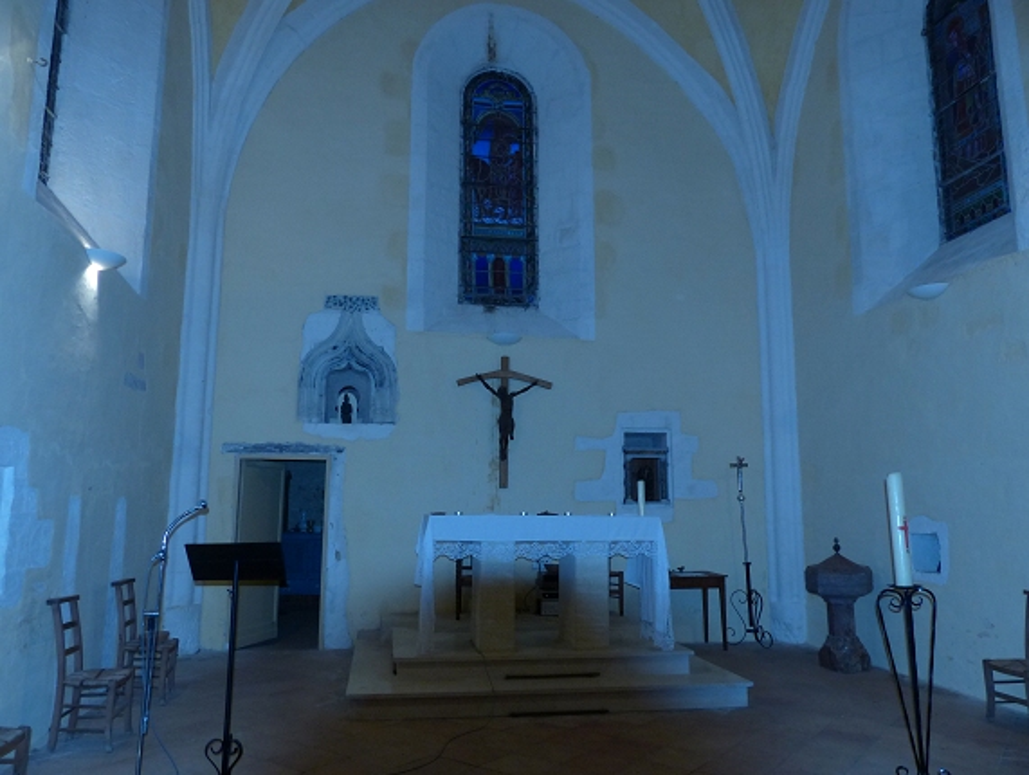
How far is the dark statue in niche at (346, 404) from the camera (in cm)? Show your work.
Opposite edges: (349, 385), (345, 424)
Physical size: about 38.4 cm
Apparent size = sqrt((349 - 345)^2 + (424 - 385)^2) = 39 px
Focal length: about 810 px
Distance = focal length * physical size / apparent size = 810 * 38.4 / 39 = 797.5 cm
